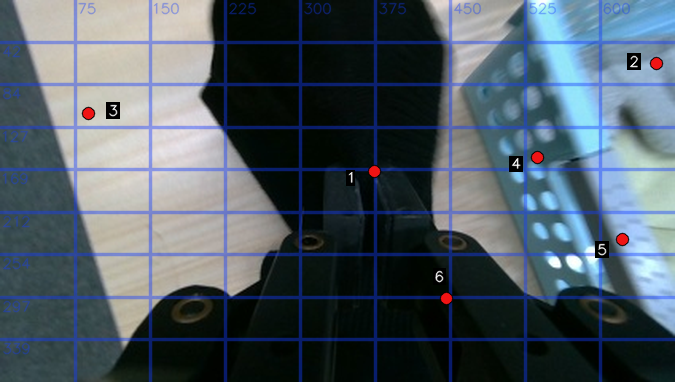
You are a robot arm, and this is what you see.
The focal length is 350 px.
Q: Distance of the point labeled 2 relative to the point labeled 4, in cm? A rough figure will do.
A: Approx. 12 cm
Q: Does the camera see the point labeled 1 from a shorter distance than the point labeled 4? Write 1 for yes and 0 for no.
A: 1
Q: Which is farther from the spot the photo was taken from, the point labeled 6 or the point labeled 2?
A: The point labeled 2
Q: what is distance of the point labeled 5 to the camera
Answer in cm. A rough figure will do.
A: Approx. 11 cm
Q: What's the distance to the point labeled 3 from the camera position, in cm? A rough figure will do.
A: Approx. 18 cm
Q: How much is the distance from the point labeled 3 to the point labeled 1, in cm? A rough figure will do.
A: Approx. 17 cm
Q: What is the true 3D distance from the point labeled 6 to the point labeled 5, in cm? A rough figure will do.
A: Approx. 8 cm
